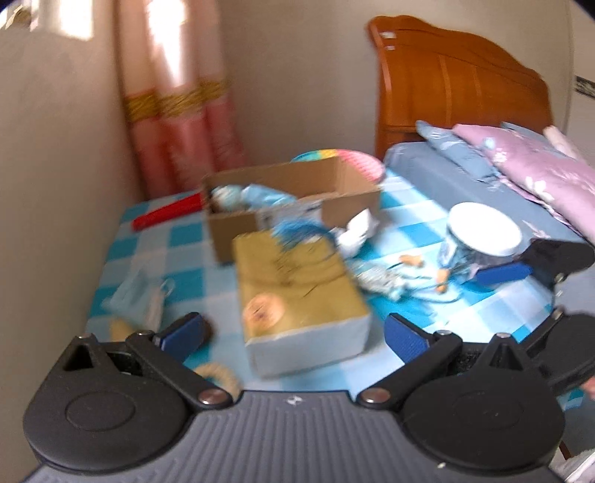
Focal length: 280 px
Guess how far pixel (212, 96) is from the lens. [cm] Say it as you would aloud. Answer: fifty-five centimetres
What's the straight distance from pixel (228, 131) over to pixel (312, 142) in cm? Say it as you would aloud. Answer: sixty-five centimetres
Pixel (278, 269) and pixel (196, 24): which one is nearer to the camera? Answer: pixel (278, 269)
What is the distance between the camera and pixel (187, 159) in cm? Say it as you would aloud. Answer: fifty-three centimetres
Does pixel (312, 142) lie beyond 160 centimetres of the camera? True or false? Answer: false
